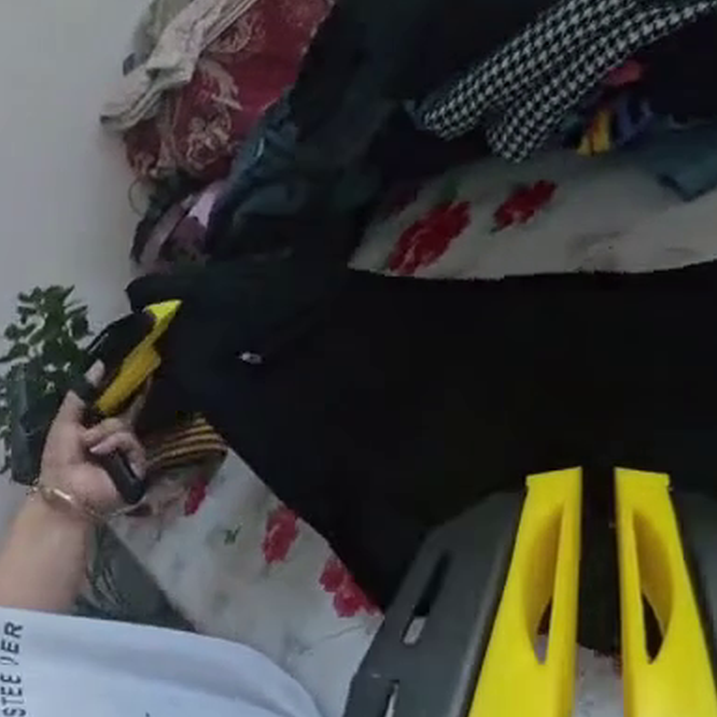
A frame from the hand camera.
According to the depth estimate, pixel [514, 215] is 68.7 cm from the camera.
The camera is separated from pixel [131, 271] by 190.3 cm.
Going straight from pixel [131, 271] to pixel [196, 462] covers 109.7 cm.
